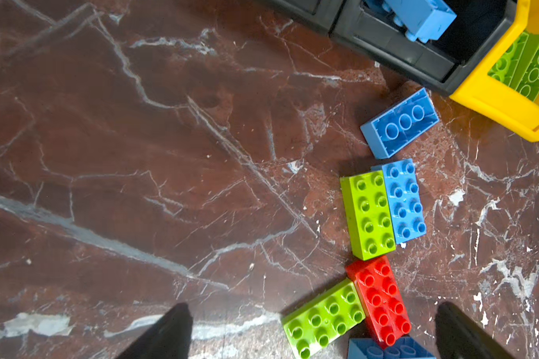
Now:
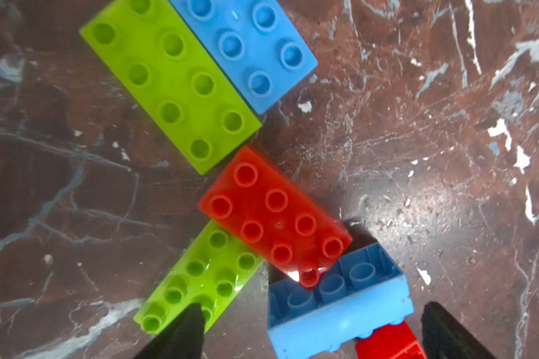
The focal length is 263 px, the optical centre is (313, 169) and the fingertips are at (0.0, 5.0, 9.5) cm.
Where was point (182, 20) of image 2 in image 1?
[386, 194]
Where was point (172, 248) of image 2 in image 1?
[313, 290]
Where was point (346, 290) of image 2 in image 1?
[400, 356]
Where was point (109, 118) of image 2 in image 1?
[321, 208]
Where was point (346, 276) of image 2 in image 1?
[399, 349]
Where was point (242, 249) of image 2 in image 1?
[357, 308]
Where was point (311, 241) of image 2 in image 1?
[396, 319]
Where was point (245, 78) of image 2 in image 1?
[400, 227]
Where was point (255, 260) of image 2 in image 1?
[362, 318]
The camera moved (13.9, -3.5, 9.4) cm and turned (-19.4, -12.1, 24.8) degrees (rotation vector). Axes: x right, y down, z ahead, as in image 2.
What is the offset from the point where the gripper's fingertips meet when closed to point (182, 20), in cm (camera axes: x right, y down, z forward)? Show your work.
Same point in image 1: (386, 194)
Lens distortion: small
Without the rotation = (386, 194) rotated by (19.4, 12.1, -24.8) degrees = (438, 53)
Disparity in x = 438 − 182 = 256 px
Pixels from centre = 438 − 313 = 125 px
Depth = (focal length × move right − pixels from centre × move ahead) / disparity = (263 × 13.9 − 125 × 9.4) / 256 = (3655.7 − 1175) / 256 = 2480.7 / 256 = 9.7 cm
Right of the camera ≈ -4.8 cm
Down from the camera ≈ -5.1 cm
Offset = (right, down, depth) − fingertips = (-4.8, -5.1, 9.7) − (0.0, 5.0, 9.5) = (-4.8, -10.1, 0.2) cm
Is that point where the fingertips would close? no
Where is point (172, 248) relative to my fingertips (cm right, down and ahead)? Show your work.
Same point in image 1: (313, 290)
Lens distortion: small
Without the rotation = (313, 290) rotated by (19.4, 12.1, -24.8) degrees = (396, 176)
Disparity in x = 396 − 172 = 224 px
Pixels from centre = 396 − 313 = 83 px
Depth = (focal length × move right − pixels from centre × move ahead) / disparity = (263 × 13.9 − 83 × 9.4) / 224 = (3655.7 − 780.2) / 224 = 2875.5 / 224 = 12.8 cm
Right of the camera ≈ -6.8 cm
Down from the camera ≈ 3.6 cm
Offset = (right, down, depth) − fingertips = (-6.8, 3.6, 12.8) − (0.0, 5.0, 9.5) = (-6.8, -1.4, 3.3) cm
Is that point where the fingertips would close? no
